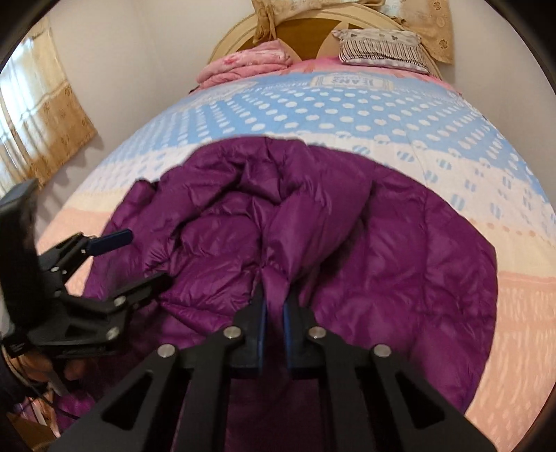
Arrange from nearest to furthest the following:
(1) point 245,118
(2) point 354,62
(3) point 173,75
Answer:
(1) point 245,118 < (2) point 354,62 < (3) point 173,75

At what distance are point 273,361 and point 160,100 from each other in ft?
7.691

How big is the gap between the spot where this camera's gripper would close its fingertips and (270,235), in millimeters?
38

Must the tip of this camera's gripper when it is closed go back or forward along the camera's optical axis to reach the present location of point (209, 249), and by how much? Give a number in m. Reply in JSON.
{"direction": "forward", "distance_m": 0.029}

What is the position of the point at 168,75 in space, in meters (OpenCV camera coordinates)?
(-1.032, -1.609, 1.480)

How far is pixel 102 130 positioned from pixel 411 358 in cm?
203.5

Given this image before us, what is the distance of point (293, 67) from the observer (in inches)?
36.58

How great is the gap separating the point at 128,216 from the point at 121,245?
0.271ft

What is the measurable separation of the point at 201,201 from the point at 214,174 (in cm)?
3.6

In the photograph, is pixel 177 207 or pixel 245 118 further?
pixel 245 118

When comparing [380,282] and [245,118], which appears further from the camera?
[245,118]

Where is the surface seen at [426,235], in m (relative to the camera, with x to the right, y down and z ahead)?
(0.135, -0.001, 0.151)

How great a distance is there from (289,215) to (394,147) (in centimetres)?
26.8

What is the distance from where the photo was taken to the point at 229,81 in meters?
0.995

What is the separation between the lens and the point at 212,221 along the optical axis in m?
0.175

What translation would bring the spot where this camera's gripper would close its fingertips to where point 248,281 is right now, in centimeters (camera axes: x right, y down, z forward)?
(-1.6, -0.9, 0.3)

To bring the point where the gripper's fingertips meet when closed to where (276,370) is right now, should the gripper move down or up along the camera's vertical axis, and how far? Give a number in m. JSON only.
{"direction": "down", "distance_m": 0.042}

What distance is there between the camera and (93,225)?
348 millimetres

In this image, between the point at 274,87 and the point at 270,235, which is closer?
the point at 270,235

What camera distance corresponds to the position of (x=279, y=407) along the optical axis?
9.5 centimetres

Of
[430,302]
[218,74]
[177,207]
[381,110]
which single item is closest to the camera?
[430,302]

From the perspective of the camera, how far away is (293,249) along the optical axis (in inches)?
4.90

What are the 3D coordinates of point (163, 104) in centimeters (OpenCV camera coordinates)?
(-109.3, -133.7, 164.9)

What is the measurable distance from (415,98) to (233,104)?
1.860 feet

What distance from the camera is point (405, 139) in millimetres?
291

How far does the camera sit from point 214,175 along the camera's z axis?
202 mm

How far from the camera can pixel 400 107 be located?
1.244 ft
